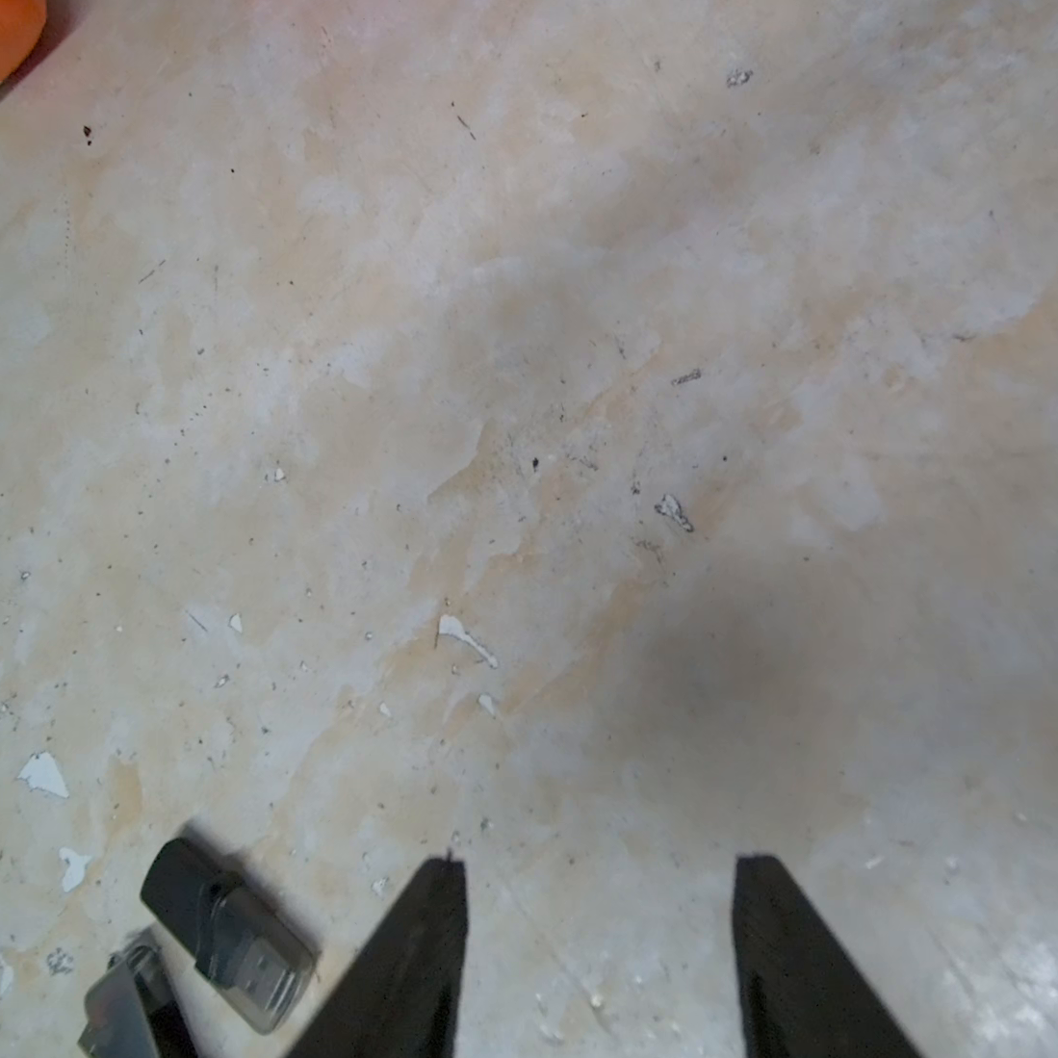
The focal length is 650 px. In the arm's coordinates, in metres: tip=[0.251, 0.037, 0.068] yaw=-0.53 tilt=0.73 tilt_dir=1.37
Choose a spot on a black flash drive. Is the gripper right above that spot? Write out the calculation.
Black flash drive: at (224, 935)
Where the gripper would land: (641, 816)
Error right in the picture ≈ -0.108 m
Error up in the picture ≈ -0.032 m
Picture right, in the arm's axes = (cos(yaw), sin(yaw)) = (cos(-0.53), sin(-0.53)) = (0.863, -0.506)
Picture up, in the arm's axes = (-sin(yaw), cos(yaw)) = (0.506, 0.863)
Move = error right * picture right + error up * picture up = -0.108 * (0.863, -0.506) + (-0.032) * (0.506, 0.863) = (-0.109, 0.027) m
Goal = tip + move = (0.251, 0.037) + (-0.109, 0.027) = (0.142, 0.064) m
Length of the move = sqrt((-0.109)^2 + 0.027^2) = 0.112 m
Lined up (within 0.02 m)? 0.112 >= 0.02, so no
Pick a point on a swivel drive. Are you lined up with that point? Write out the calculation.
Swivel drive: at (128, 1031)
Where the gripper would land: (641, 816)
Error right in the picture ≈ -0.133 m
Error up in the picture ≈ -0.055 m
Picture right, in the arm's axes = (cos(yaw), sin(yaw)) = (cos(-0.53), sin(-0.53)) = (0.863, -0.506)
Picture up, in the arm's axes = (-sin(yaw), cos(yaw)) = (0.506, 0.863)
Move = error right * picture right + error up * picture up = -0.133 * (0.863, -0.506) + (-0.055) * (0.506, 0.863) = (-0.143, 0.020) m
Goal = tip + move = (0.251, 0.037) + (-0.143, 0.020) = (0.108, 0.057) m
Length of the move = sqrt((-0.143)^2 + 0.020^2) = 0.144 m
Lined up (within 0.02 m)? 0.144 >= 0.02, so no
